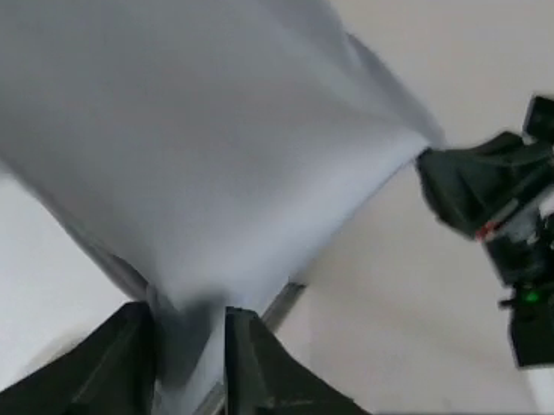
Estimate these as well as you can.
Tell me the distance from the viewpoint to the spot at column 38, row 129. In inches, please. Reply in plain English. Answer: The spot at column 38, row 129 is at a depth of 6.6 inches.
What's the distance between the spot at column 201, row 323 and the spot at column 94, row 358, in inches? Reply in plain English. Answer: The direct distance between the spot at column 201, row 323 and the spot at column 94, row 358 works out to 2.0 inches.
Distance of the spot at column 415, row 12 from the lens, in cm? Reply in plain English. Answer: From where the picture was taken, the spot at column 415, row 12 is about 82.2 centimeters away.
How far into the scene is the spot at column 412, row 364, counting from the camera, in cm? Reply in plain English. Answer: The depth of the spot at column 412, row 364 is 101.9 centimeters.
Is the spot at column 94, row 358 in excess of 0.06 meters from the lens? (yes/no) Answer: yes
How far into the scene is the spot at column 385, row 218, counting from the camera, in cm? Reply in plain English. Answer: The spot at column 385, row 218 appears at a camera distance of 94.1 centimeters.
